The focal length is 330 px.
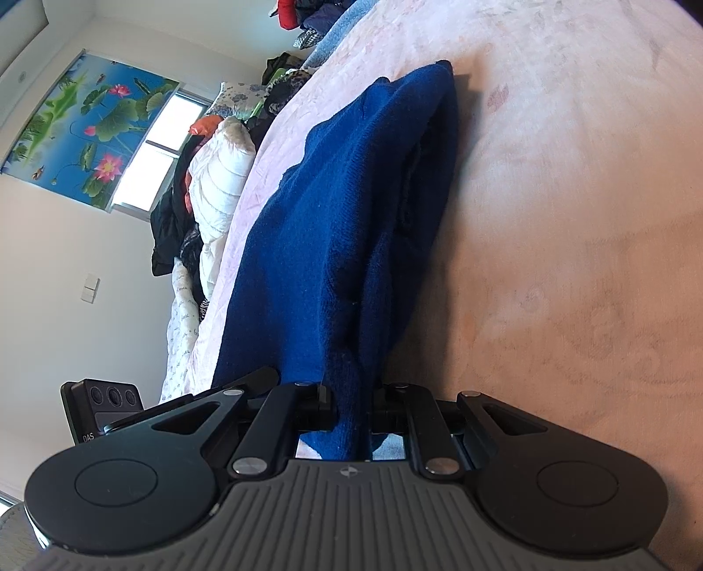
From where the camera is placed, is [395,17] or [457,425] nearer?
[457,425]

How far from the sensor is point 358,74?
34.3 cm

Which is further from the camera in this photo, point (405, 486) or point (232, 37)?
point (232, 37)

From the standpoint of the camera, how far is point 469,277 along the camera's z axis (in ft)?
0.432

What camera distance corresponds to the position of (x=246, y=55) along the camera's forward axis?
6.812ft

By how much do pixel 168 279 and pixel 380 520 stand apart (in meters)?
2.212

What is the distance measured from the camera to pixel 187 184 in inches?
36.53

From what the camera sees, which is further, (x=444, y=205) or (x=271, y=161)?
(x=271, y=161)

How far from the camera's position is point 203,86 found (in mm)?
2019

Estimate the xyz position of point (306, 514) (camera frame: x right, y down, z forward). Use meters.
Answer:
(-0.007, 0.037, 0.045)

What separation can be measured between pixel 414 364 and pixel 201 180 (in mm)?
849

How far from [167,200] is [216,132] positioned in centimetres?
43.6

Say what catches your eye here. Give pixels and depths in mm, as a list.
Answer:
- bedspread (572,219): 95 mm

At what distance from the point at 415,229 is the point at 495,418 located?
89 millimetres

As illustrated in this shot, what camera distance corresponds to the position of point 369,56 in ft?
1.092

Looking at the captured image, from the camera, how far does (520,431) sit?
70mm

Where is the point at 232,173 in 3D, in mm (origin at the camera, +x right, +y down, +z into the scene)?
(-280, -290, 719)

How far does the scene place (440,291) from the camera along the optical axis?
5.68 inches
